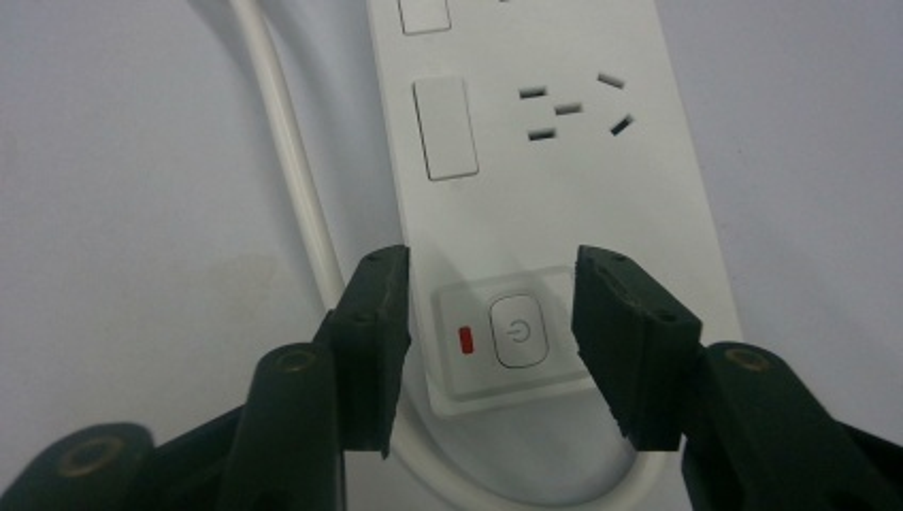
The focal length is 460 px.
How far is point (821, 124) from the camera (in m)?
0.158
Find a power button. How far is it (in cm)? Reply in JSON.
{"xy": [516, 314], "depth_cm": 11.8}
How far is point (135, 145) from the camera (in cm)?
14.9
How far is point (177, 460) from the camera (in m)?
0.060
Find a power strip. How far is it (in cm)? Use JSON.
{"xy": [544, 158], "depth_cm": 12.7}
